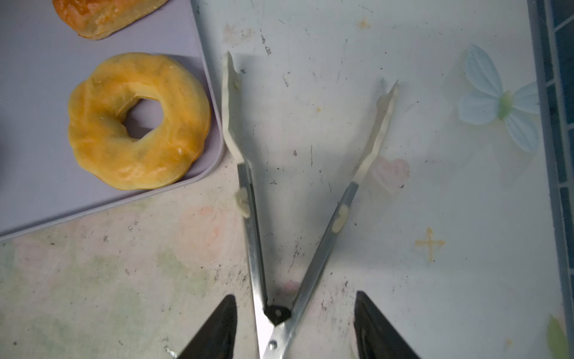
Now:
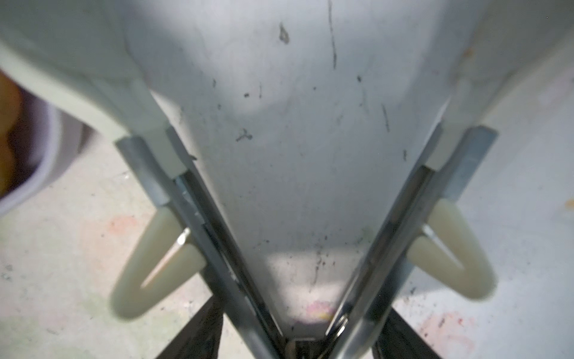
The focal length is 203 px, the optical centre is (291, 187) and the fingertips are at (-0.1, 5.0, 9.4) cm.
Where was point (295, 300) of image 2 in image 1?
[279, 276]
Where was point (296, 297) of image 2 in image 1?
[280, 274]
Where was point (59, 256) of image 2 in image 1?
[165, 221]
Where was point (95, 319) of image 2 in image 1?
[159, 267]
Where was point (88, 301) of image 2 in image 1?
[163, 253]
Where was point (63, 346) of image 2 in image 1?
[125, 286]
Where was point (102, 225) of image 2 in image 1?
[196, 209]
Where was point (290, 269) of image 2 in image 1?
[280, 253]
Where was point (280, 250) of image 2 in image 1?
[277, 240]
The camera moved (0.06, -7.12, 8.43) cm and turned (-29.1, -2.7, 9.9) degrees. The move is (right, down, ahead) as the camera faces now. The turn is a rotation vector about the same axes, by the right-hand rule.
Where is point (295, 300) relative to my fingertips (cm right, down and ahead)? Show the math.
Match in image 1: (279, 276)
Lens distortion: small
Corrected for the turn = (279, 276) rotated by (29.1, 2.7, -9.9) degrees = (295, 168)
Disparity in y = 168 - 300 = -132 px
Pixels from centre = 168 - 187 = -19 px
Depth = (focal length × move down - pixels from centre × move ahead) / disparity = (203 × (-7.12) - (-19) × 8.43) / (-132) = (-1445.36 - (-160.17)) / (-132) = -1285.19 / (-132) = 9.7 cm
Right of the camera ≈ 0.1 cm
Down from the camera ≈ 5.1 cm
From the fingertips = (right, down, depth) - fingertips = (0.1, 5.1, 9.7) - (-0.1, 5.0, 9.4) = (0.2, 0.1, 0.3) cm
Would the fingertips close on that exact spot? yes
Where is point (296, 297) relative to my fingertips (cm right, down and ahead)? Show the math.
Match in image 1: (280, 274)
Lens distortion: small
Corrected for the turn = (280, 274) rotated by (29.1, 2.7, -9.9) degrees = (296, 166)
Disparity in y = 166 - 297 = -131 px
Pixels from centre = 166 - 187 = -21 px
Depth = (focal length × move down - pixels from centre × move ahead) / disparity = (203 × (-7.12) - (-21) × 8.43) / (-131) = (-1445.36 - (-177.03)) / (-131) = -1268.33 / (-131) = 9.7 cm
Right of the camera ≈ 0.2 cm
Down from the camera ≈ 4.9 cm
From the fingertips = (right, down, depth) - fingertips = (0.2, 4.9, 9.7) - (-0.1, 5.0, 9.4) = (0.3, -0.1, 0.3) cm
Would the fingertips close on that exact spot? yes
